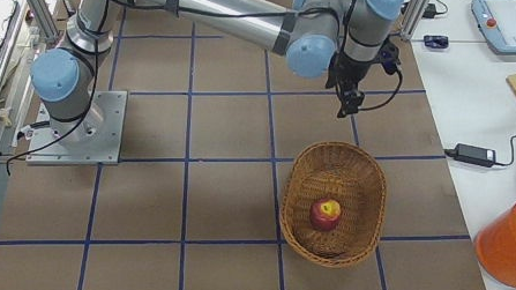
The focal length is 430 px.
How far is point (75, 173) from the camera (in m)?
1.16
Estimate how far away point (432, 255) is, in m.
1.04
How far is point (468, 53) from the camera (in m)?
1.49
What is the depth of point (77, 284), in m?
1.01
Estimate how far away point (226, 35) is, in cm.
142.9
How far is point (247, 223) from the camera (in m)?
1.09
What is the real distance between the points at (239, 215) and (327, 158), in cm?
28.4
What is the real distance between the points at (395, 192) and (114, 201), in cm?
74.1
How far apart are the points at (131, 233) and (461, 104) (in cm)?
110.6
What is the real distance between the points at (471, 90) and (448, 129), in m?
0.20
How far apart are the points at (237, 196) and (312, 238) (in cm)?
22.2
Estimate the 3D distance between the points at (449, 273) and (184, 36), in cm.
106.2
